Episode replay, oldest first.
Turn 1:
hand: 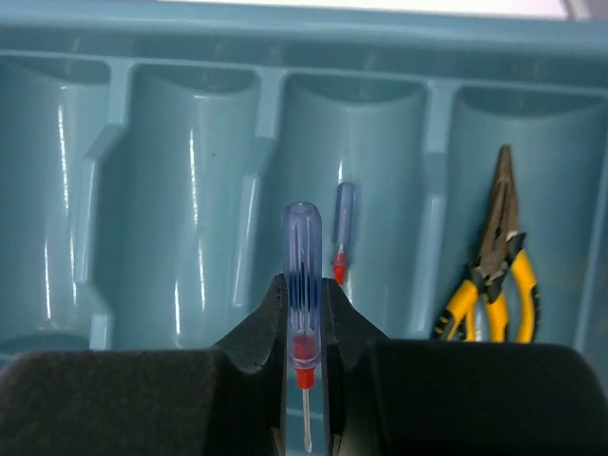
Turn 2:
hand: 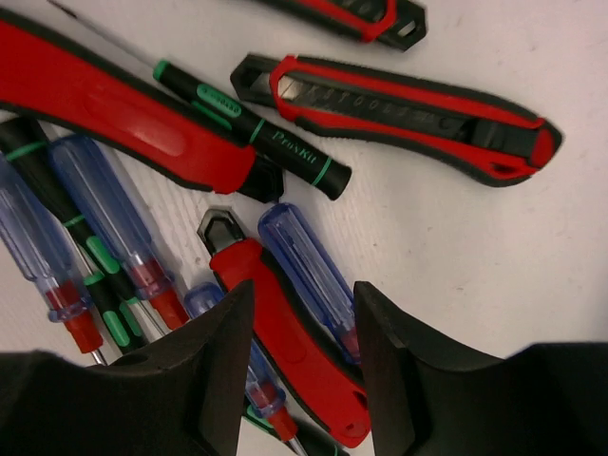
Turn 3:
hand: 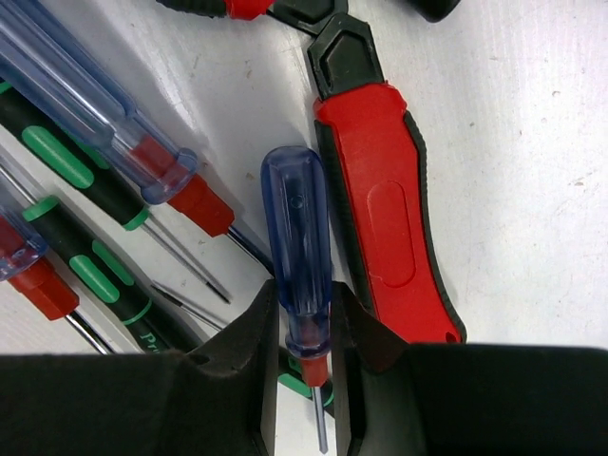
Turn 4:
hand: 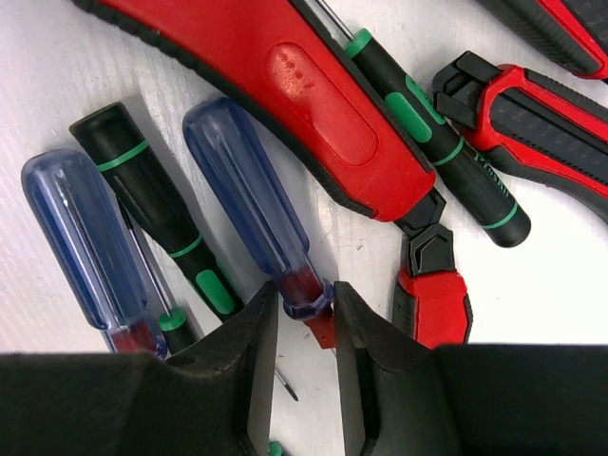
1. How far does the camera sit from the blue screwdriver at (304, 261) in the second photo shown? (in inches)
About 7.2 inches.
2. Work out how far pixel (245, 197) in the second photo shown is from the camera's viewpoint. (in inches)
Depth: 7.4 inches.
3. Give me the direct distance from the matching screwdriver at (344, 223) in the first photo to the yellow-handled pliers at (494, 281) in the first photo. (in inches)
About 4.8 inches.
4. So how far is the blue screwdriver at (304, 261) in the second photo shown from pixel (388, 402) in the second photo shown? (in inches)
~4.1 inches
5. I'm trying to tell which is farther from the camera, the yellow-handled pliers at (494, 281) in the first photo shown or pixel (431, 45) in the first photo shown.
The yellow-handled pliers at (494, 281) in the first photo shown is further.
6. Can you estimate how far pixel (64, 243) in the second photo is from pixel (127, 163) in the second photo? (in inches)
Estimated: 2.0 inches.
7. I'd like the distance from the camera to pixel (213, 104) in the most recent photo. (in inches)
4.3 inches from the camera.
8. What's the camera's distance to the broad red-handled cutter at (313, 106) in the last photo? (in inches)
I'd say 4.1 inches.
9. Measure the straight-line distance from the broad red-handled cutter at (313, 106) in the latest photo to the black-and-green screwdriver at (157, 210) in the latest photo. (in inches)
Straight line: 2.2 inches.
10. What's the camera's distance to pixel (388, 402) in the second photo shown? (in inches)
About 3.3 inches.
